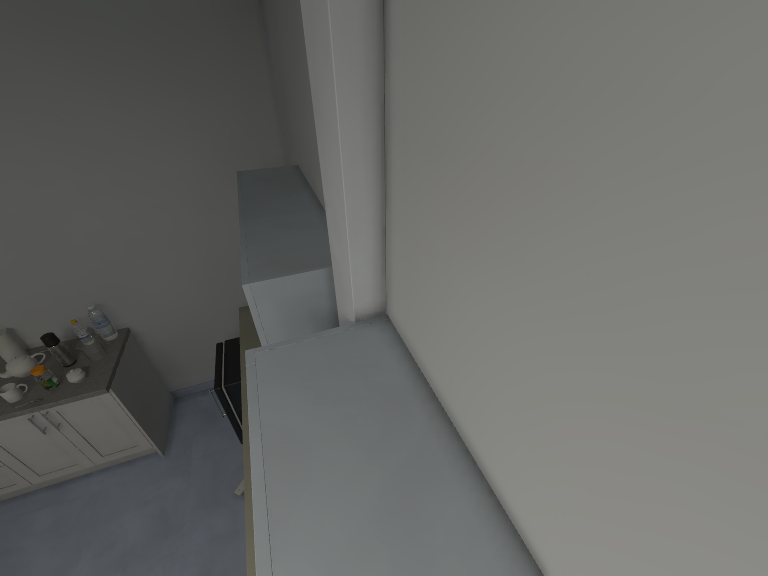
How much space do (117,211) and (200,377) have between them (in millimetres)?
1637

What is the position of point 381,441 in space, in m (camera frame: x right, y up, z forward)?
(-0.004, -0.234, 0.498)

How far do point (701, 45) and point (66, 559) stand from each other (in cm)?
346.9

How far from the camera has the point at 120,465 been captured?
2580 millimetres

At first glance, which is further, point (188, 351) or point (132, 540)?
point (188, 351)

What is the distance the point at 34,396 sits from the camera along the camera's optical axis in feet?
6.670

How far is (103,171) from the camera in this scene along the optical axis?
1972 mm

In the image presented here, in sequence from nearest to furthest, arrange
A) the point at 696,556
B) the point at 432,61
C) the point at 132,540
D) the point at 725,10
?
the point at 725,10 < the point at 696,556 < the point at 432,61 < the point at 132,540

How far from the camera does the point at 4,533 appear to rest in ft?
7.286

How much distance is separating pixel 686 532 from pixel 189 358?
131.71 inches

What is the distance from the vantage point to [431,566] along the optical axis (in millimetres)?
377

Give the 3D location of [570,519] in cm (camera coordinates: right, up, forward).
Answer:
(17.6, -21.8, 30.8)

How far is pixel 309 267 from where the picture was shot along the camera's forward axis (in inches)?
35.56

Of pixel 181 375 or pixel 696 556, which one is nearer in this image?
pixel 696 556

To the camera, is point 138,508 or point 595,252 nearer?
point 595,252

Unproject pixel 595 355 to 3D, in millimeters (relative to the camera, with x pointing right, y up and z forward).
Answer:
(157, -50, 243)

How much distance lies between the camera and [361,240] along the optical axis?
2.025 feet

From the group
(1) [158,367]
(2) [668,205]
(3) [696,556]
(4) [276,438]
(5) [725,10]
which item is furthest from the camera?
(1) [158,367]

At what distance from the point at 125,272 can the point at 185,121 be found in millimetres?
1153

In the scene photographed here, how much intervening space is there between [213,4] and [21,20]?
867mm

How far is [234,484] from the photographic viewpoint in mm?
2458

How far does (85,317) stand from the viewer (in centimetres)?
239.8

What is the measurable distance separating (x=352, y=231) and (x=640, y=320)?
1.534 ft
